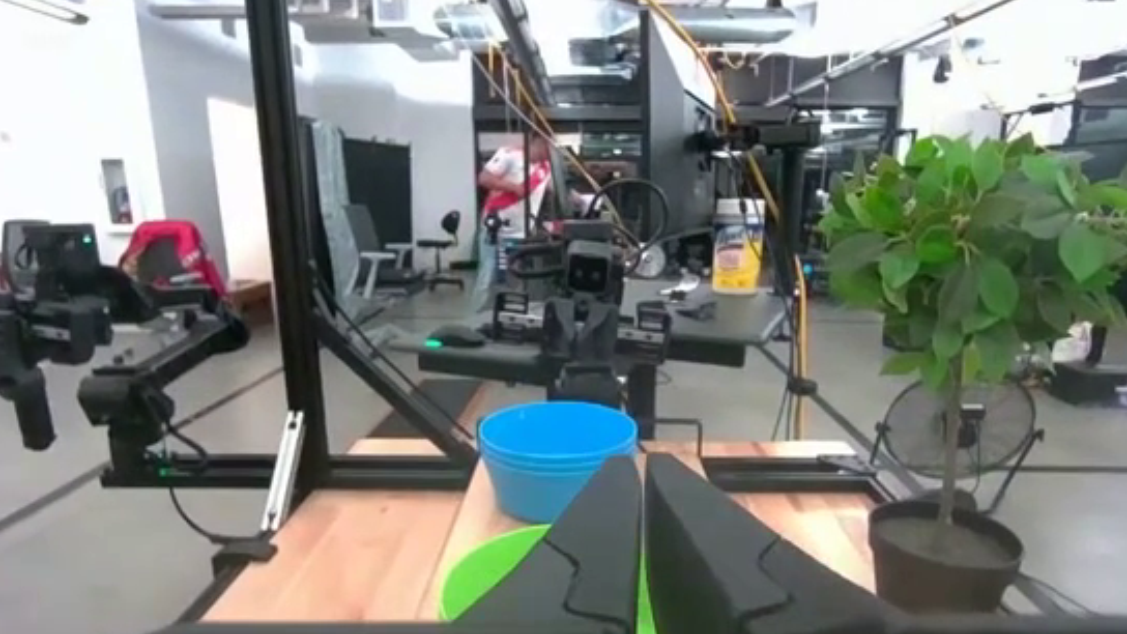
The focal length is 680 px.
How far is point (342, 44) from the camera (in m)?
5.254
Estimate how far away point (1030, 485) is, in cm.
282.5
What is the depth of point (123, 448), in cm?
86.8
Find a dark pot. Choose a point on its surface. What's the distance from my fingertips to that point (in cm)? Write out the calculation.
Where the fingertips would meet: at (643, 482), depth: about 10.9 cm
Dark pot: at (927, 583), depth: about 54.1 cm
Forward = object depth - fingertip depth = 54.1 - 10.9 = 43.2 cm
Right of the fingertips: about 27.2 cm
Down from the fingertips: about 15.6 cm
Straight-line distance = sqrt(forward^2 + right^2 + down^2) = sqrt(43.2^2 + 27.2^2 + 15.6^2) = 53.4 cm
